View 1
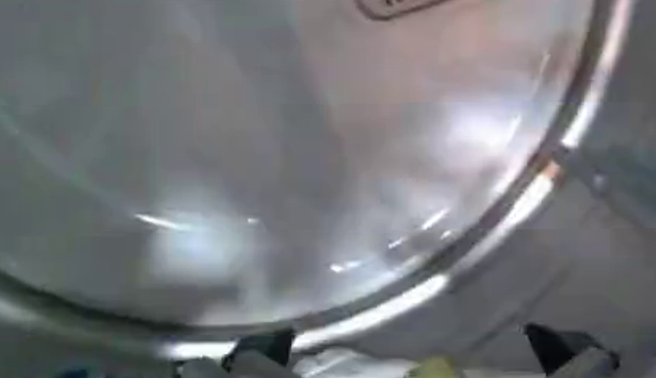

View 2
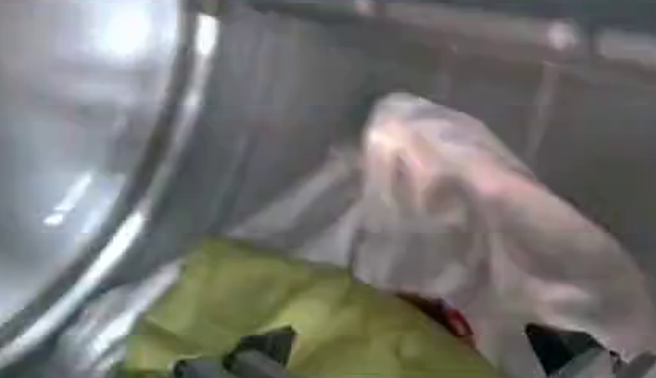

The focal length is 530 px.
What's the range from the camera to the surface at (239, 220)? 17.3 inches.
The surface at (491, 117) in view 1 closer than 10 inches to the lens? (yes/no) No.
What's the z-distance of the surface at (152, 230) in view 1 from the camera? 19.8 inches.
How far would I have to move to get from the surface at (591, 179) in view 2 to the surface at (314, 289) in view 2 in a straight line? 7.5 inches.
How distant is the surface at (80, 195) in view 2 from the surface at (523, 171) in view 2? 14.4 inches.
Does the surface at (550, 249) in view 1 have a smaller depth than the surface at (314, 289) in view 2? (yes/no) No.
